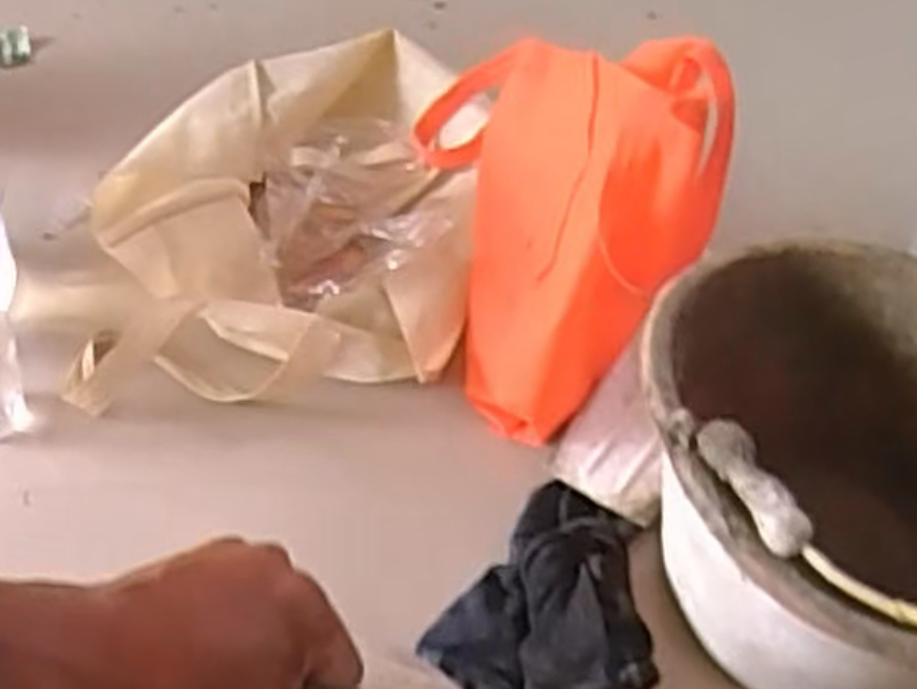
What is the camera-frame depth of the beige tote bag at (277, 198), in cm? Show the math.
Edge pixels: (25, 300), (464, 300)
Actual span parallel to the image plane ≈ 38.6 cm
Span in pixels = 464 - 25 = 439 px
Focal length ≈ 1150 px
Depth = focal length · actual span / span in pixels = 1150 · 38.6 / 439 = 101.1 cm
